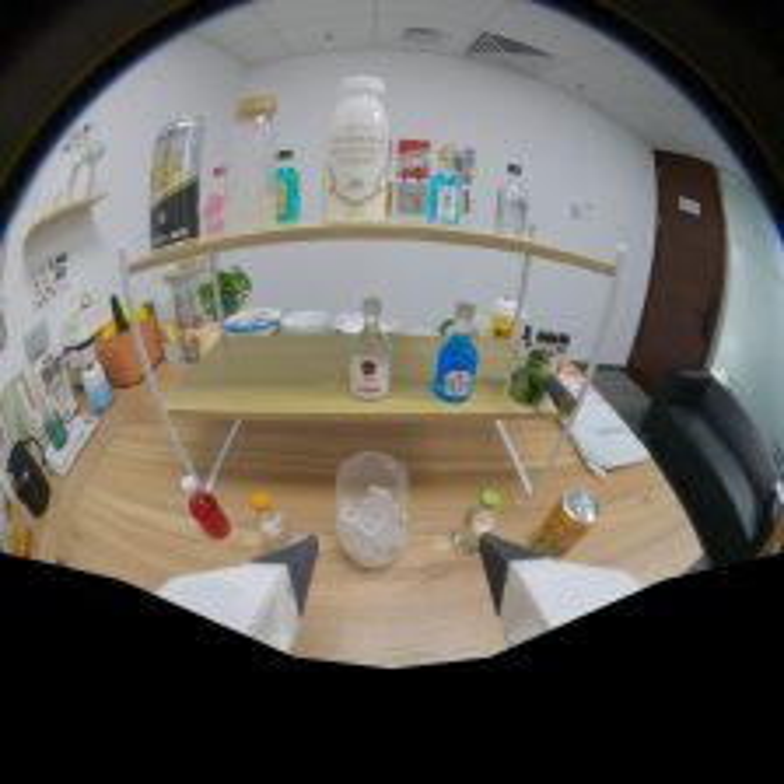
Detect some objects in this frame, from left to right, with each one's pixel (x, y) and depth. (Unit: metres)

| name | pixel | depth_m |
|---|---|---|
| red liquid bottle | [204, 505] | 0.282 |
| glass jar | [372, 491] | 0.311 |
| clear liquor bottle | [372, 351] | 0.276 |
| blue liquor bottle | [446, 187] | 0.275 |
| blue liquor bottle | [456, 362] | 0.285 |
| small bottle green cap | [491, 498] | 0.282 |
| clear liquor bottle | [512, 201] | 0.285 |
| yellow beverage can | [572, 516] | 0.260 |

